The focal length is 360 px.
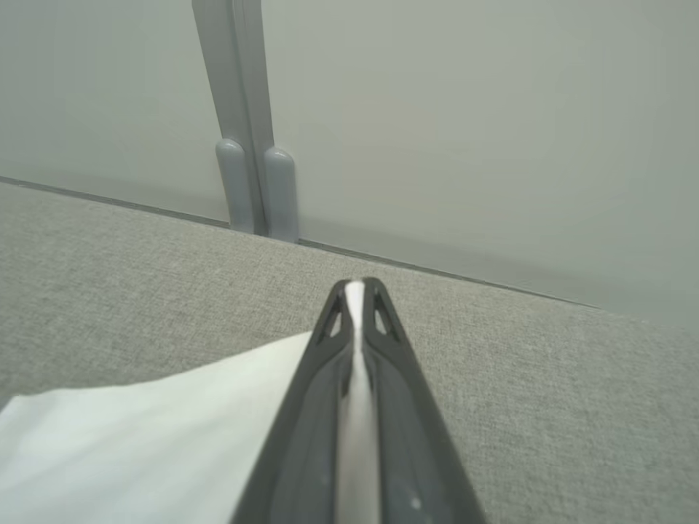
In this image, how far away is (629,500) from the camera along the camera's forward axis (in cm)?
13.2

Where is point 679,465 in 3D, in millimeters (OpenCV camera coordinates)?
(137, 85, 144)

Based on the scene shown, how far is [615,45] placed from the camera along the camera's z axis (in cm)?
27.5

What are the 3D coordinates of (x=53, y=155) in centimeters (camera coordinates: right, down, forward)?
(-44.1, -15.9, 51.3)

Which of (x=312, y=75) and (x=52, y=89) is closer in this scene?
(x=312, y=75)

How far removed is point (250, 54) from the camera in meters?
0.362

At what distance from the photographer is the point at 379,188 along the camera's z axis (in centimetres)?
43.8

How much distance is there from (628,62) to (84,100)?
577 millimetres

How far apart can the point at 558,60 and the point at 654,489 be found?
307 mm

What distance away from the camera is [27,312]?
0.518ft

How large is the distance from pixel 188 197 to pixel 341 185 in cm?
23.4

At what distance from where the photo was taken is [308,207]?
0.483m

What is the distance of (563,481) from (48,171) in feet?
2.359

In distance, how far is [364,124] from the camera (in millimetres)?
386

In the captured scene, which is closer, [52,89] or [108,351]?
[108,351]

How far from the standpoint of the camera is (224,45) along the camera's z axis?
360mm

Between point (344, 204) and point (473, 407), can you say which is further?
point (344, 204)

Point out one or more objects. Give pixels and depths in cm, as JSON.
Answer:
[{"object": "plain pale grey wall", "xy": [534, 109], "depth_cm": 32.6}]
